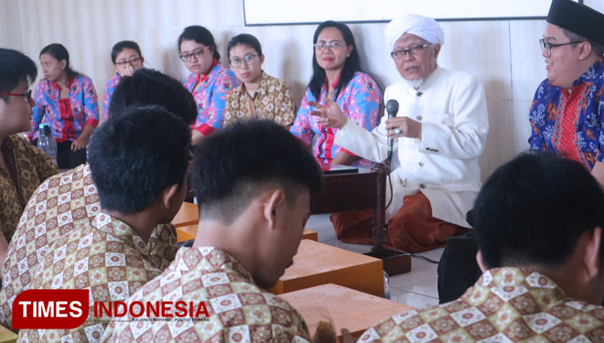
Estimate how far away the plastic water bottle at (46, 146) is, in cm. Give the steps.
Opposite edges: (40, 123), (56, 164)
Physical size ~ 37.1 cm
Apparent size = sqrt((56 - 40)**2 + (164 - 123)**2) = 44 px
Focal length ~ 620 px
Depth = focal length * physical size / apparent size = 620 * 37.1 / 44 = 522.8 cm
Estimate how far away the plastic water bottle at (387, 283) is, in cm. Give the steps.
Opposite edges: (386, 272), (387, 299)
Physical size ~ 9.7 cm
Apparent size = sqrt((387 - 386)**2 + (299 - 272)**2) = 27 px
Depth = focal length * physical size / apparent size = 620 * 9.7 / 27 = 222.7 cm
